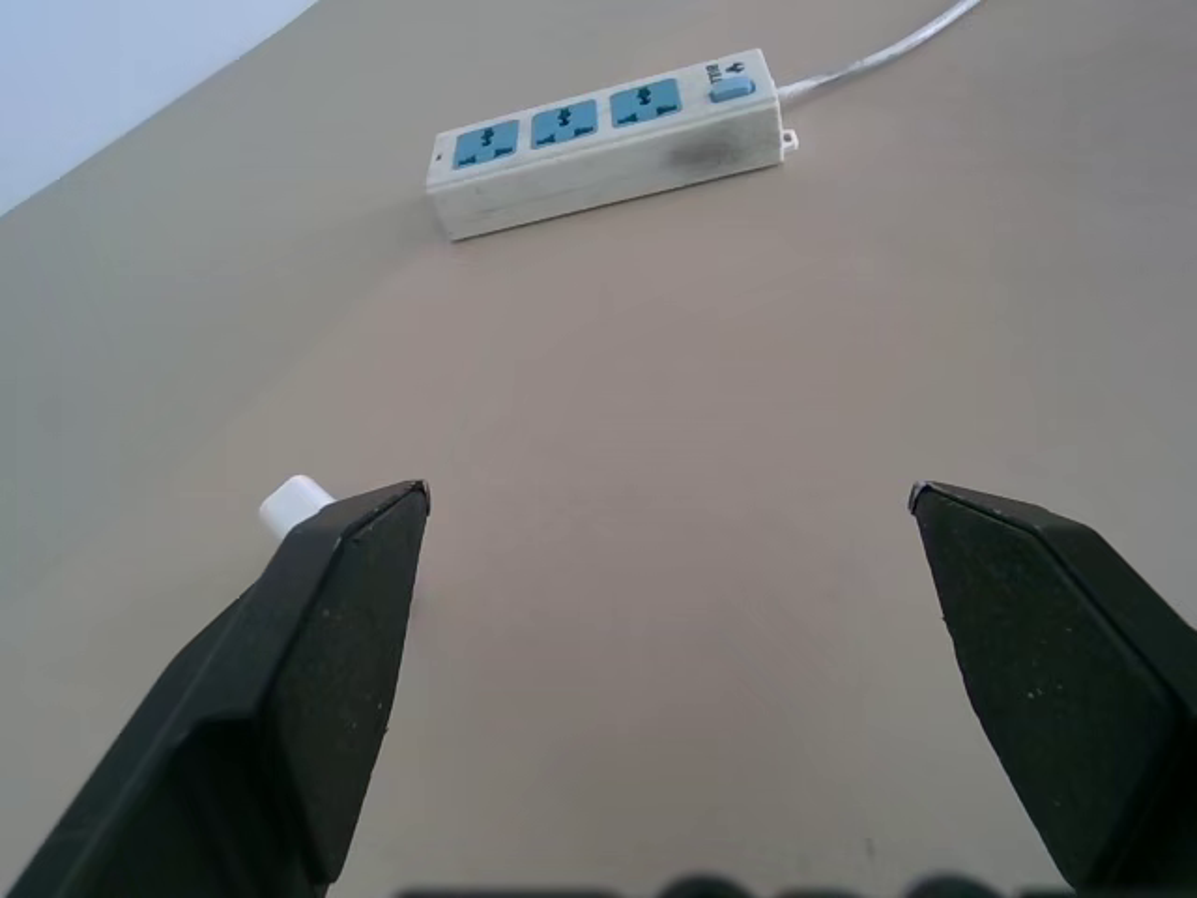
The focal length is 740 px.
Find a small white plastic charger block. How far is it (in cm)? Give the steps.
Location: (700, 122)
Edges: (429, 190), (777, 103)
Size in the image = sqrt((777 - 429)**2 + (190 - 103)**2) = 359 px
Real size ~ 16.3 cm
Depth = focal length * real size / size in the image = 740 * 16.3 / 359 = 33.6 cm
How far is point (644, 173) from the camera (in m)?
0.34
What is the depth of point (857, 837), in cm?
14.2
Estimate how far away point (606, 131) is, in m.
0.34
